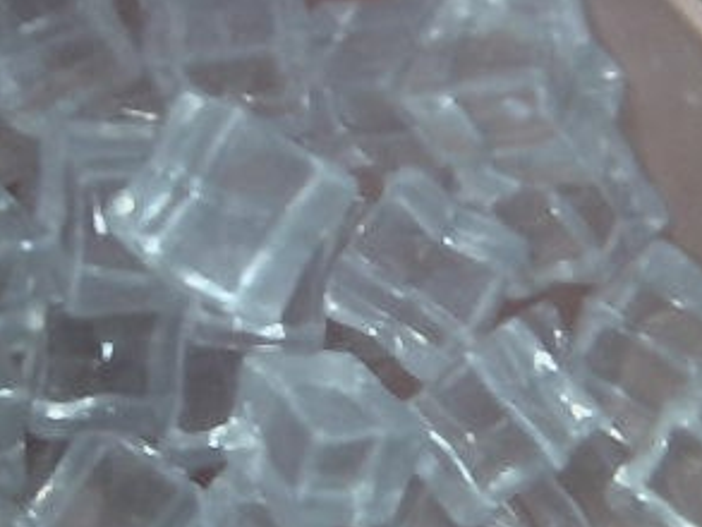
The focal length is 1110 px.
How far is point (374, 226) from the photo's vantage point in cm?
17.1

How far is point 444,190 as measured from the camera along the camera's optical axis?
0.176 metres

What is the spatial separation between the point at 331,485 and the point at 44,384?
4.8 cm

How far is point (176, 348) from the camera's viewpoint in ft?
0.575

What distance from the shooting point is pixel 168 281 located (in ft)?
0.538

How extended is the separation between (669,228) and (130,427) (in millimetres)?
91

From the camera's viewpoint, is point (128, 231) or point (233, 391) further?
point (233, 391)

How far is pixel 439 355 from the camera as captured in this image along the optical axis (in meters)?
0.180

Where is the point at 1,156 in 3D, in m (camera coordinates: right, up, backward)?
(-0.050, 0.015, -0.156)

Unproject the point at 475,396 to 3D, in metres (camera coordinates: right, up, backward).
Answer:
(0.020, -0.022, -0.181)

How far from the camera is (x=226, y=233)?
16.0cm

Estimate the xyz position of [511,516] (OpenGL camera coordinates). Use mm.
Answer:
(27, -43, -188)

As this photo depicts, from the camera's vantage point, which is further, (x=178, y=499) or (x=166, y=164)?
(x=178, y=499)

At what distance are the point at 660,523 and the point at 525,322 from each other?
4.0cm

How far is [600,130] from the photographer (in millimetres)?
170

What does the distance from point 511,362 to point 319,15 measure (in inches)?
2.48

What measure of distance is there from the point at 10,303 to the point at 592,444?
0.316 feet

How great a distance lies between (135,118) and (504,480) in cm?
8.3

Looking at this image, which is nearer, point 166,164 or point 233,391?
point 166,164

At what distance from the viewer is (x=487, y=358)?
181 millimetres

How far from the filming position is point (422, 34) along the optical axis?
168 millimetres
